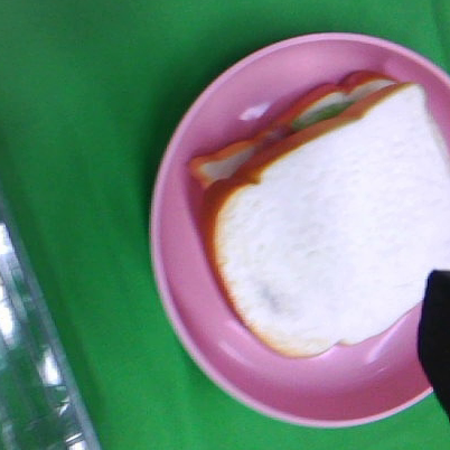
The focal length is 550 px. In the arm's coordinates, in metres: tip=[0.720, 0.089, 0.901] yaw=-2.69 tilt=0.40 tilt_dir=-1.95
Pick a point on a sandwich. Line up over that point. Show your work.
Sandwich: at (346, 226)
Where the gripper would land: (93, 196)
Gap right in the image ≈ 0.123 m
Gap up in the image ≈ -0.014 m
Image right, in the arm's axes = (cos(yaw), sin(yaw)) = (cos(-2.69), sin(-2.69)) = (-0.900, -0.436)
Image up, in the arm's axes = (-sin(yaw), cos(yaw)) = (0.436, -0.900)
Move = gap right × image right + gap up × image up = 0.123 × (-0.900, -0.436) + (-0.014) × (0.436, -0.900) = (-0.117, -0.041) m
New position = tip + move = (0.720, 0.089) + (-0.117, -0.041) = (0.603, 0.048) m
Length of the move = √((-0.117)² + (-0.041)²) = 0.124 m
Lined up before moving (within 0.02 m)? 0.124 ≥ 0.02, so no
